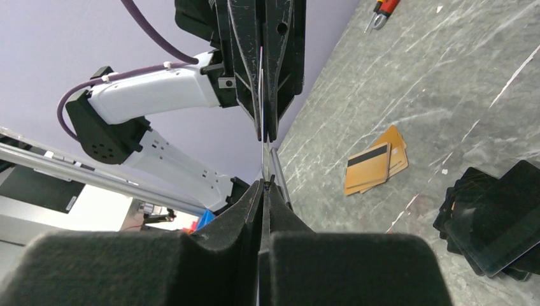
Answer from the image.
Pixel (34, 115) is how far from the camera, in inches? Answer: Somewhere near 28.8 in.
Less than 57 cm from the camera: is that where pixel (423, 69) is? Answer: yes
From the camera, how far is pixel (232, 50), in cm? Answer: Its depth is about 22.8 cm.
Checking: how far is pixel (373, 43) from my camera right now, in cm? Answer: Close to 54.2 cm.
